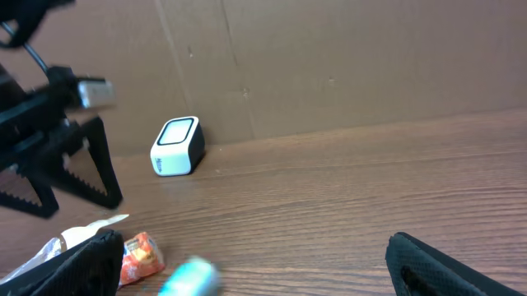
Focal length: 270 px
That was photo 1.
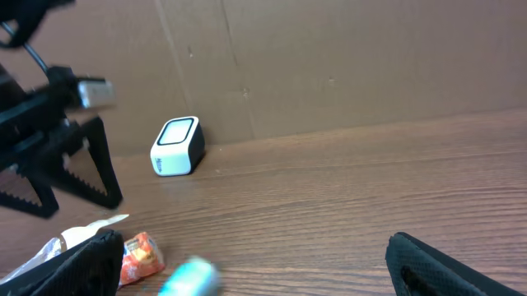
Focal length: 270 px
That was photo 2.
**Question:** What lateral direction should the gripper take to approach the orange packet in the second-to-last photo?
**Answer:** left

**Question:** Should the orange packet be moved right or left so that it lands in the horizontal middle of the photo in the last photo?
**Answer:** right

